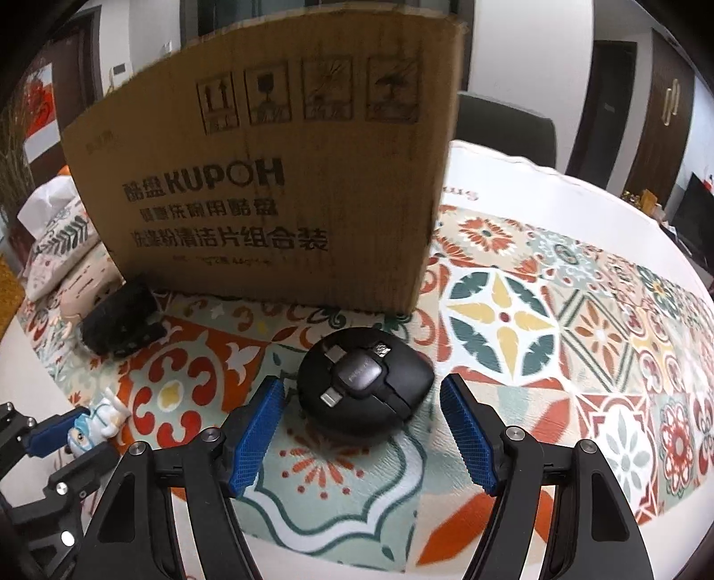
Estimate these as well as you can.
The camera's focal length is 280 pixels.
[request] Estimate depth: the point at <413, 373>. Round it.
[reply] Depth: 0.11 m.
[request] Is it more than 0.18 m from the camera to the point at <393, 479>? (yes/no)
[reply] No
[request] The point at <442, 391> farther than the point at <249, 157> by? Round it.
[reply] Depth difference is 0.02 m.
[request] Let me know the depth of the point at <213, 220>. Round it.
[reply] About 0.12 m.
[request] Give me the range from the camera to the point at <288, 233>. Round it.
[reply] The camera is 0.12 m from the point at <288, 233>.
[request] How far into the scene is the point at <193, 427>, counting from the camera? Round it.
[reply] The depth is 0.11 m.
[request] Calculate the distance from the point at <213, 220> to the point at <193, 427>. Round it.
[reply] Somewhere around 0.11 m.
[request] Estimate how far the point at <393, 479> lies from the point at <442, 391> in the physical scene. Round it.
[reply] 0.05 m or so.
